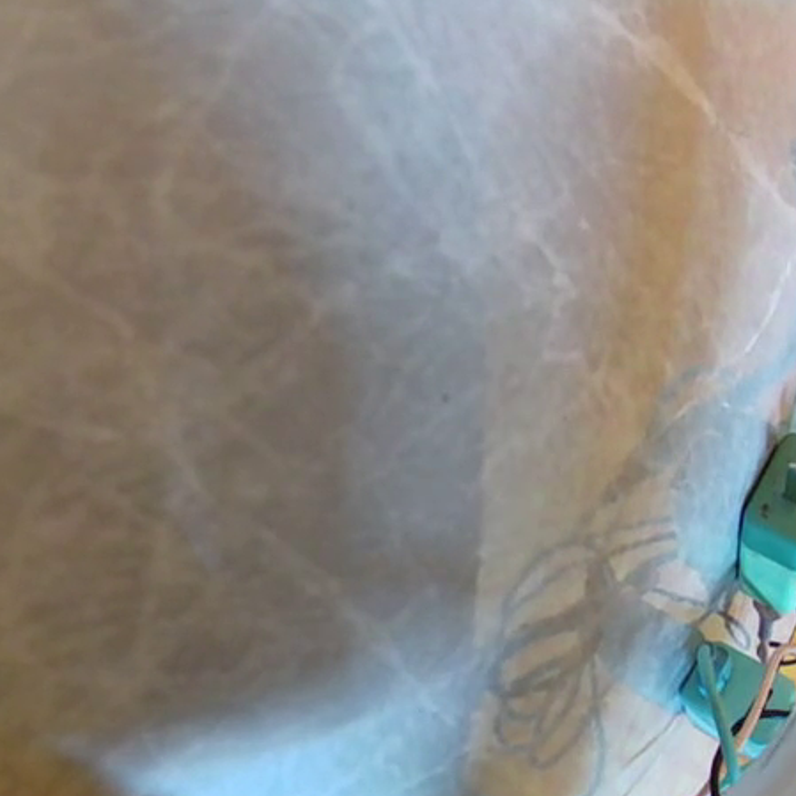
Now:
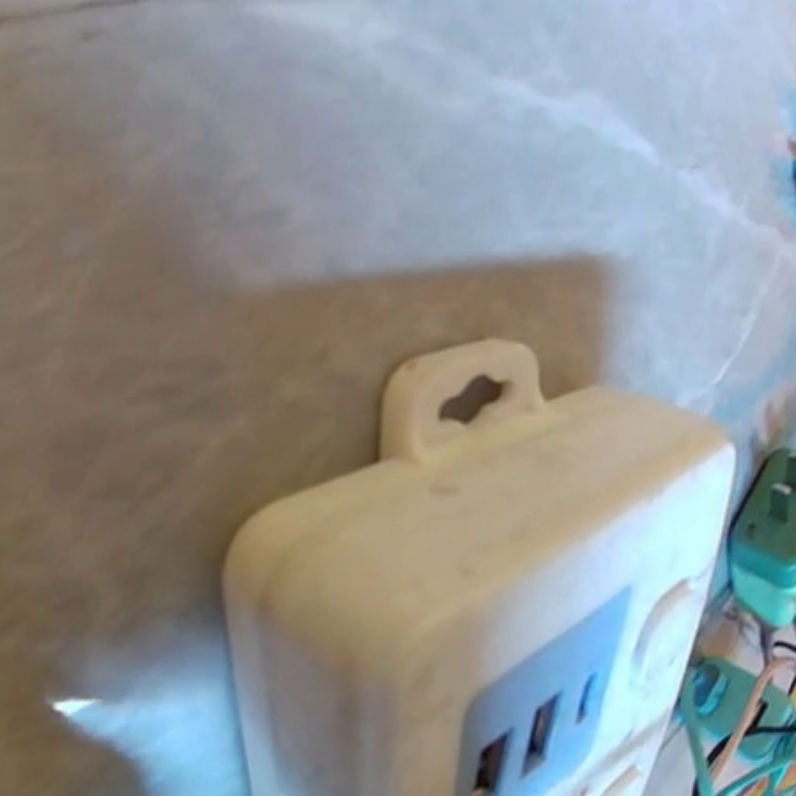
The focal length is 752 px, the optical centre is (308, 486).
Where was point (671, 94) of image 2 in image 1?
[726, 59]
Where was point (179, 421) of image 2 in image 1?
[289, 276]
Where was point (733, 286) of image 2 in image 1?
[765, 258]
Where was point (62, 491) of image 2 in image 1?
[155, 337]
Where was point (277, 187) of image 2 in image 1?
[405, 50]
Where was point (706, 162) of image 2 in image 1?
[751, 131]
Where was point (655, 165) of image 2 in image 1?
[712, 122]
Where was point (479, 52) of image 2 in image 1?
out of view
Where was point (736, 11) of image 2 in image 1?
out of view
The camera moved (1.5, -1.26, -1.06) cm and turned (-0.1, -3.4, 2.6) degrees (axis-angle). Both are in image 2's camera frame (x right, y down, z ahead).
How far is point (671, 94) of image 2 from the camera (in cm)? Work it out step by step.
Same point in image 1: (726, 59)
Lens distortion: too large to triangulate
Estimated depth ≈ 11.4 cm
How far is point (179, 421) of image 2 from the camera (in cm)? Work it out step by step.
Same point in image 1: (289, 276)
Lens distortion: small
Corrected for the turn = (289, 276) rotated by (0.1, 3.4, -2.6) degrees = (324, 275)
Shift in y = 275 - 421 = -146 px
Pixels from centre = 275 - 486 = -211 px
Depth = (focal length * move down - pixels from centre * move ahead) / shift = (752 * (-1.26) - (-211) * (-1.06)) / (-146) = (-947.52 - 223.66) / (-146) = -1171.18 / (-146) = 8.0 cm
